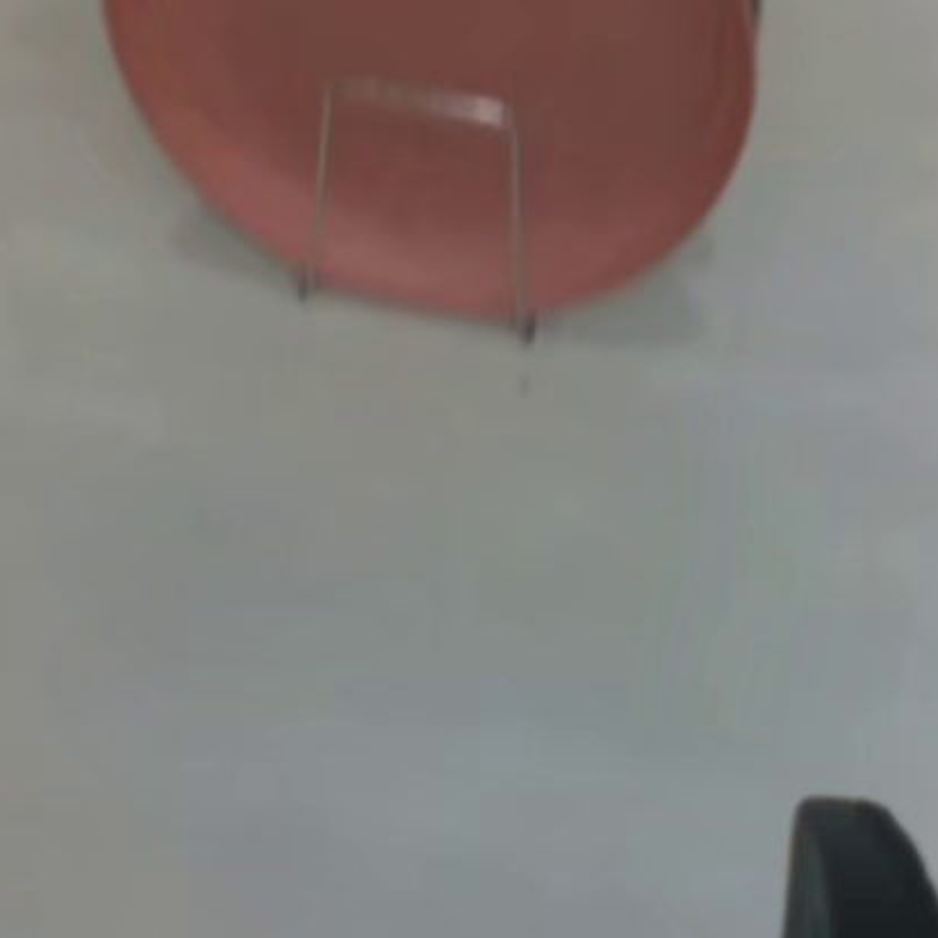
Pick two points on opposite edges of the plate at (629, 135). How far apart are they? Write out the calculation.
True span ≈ 19.1 cm
Edges: (178, 169), (734, 169)
Span in the image = 734 − 178 = 556 px
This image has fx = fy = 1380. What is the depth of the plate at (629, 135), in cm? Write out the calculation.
Depth = focal length × true span / span in the image = 1380 × 19.1 / 556 = 47.4 cm
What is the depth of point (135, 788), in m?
0.425
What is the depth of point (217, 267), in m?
0.512
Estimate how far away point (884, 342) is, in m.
0.520
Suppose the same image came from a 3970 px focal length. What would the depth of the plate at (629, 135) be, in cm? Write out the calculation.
Depth = focal length × true span / span in the image = 3970 × 19.1 / 556 = 136.4 cm
